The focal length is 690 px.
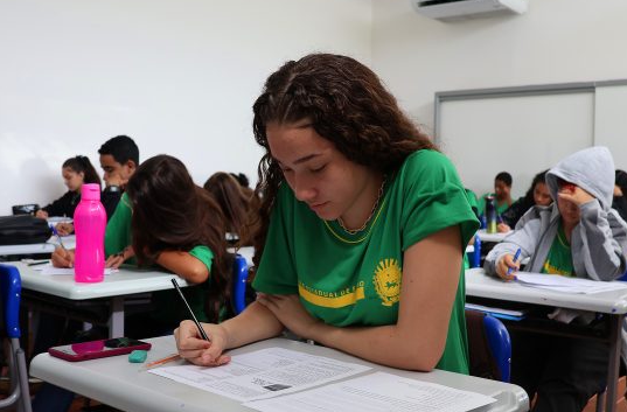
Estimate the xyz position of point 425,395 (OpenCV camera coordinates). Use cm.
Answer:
(15, 25, 92)

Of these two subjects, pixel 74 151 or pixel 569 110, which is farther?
pixel 569 110

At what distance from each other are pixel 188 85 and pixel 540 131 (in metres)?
3.63

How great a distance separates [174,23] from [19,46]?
59.7 inches

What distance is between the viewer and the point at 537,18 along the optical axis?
7.33m

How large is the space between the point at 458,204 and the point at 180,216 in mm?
1397

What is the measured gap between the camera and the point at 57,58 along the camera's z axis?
18.1ft

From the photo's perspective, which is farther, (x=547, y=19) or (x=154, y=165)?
(x=547, y=19)

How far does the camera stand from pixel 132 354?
1.12 metres

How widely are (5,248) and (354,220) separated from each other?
2584mm

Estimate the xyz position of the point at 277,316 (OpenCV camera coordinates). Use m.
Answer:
(-0.07, 0.21, 1.31)

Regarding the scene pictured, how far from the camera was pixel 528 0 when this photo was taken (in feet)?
24.1

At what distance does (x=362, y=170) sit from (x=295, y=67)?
0.21 m

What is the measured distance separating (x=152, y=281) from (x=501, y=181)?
18.5ft

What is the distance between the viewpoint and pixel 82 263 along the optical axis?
79.6 inches

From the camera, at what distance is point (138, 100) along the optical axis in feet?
20.0

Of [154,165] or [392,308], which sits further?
[154,165]

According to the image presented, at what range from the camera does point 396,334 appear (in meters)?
1.08

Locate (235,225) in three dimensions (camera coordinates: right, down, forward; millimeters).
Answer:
(-409, 104, 3602)

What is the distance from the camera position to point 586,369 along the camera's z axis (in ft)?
6.97

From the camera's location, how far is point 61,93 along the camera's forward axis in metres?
5.57

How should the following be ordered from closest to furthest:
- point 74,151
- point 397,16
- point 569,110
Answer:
point 74,151
point 569,110
point 397,16

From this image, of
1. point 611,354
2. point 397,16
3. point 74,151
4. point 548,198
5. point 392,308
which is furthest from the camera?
point 397,16
